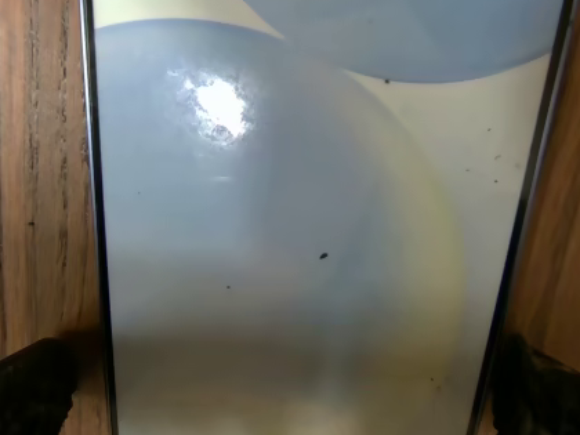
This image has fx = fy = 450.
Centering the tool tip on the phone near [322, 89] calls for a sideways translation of 6 mm right.
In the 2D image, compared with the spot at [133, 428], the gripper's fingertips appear higher.
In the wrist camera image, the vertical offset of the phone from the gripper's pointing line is 57 mm up.
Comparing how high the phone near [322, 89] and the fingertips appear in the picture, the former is higher.
